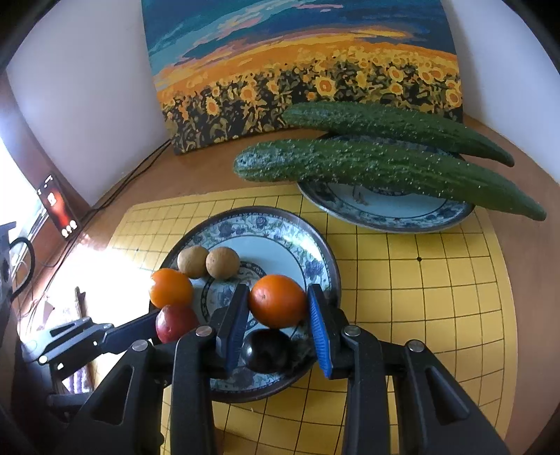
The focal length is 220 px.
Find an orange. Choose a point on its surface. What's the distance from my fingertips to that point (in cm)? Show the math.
Where the fingertips would meet: pixel (282, 294), depth ~ 12.9 cm
Orange: pixel (277, 299), depth ~ 10.7 cm
Ahead = object depth - fingertip depth = 10.7 - 12.9 = -2.2 cm
Right of the fingertips ~ -0.3 cm
Down from the fingertips ~ -0.4 cm
Straight-line distance = sqrt(ahead**2 + right**2 + down**2) = sqrt((-2.2)**2 + (-0.3)**2 + (-0.4)**2) = 2.3 cm
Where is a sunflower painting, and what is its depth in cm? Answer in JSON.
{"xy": [230, 63], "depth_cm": 23.7}
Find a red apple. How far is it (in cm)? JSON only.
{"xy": [175, 320], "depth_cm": 11.7}
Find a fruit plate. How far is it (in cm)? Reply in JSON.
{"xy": [273, 240], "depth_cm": 16.9}
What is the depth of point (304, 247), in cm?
15.4
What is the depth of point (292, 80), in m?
0.242
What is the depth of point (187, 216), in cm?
22.6
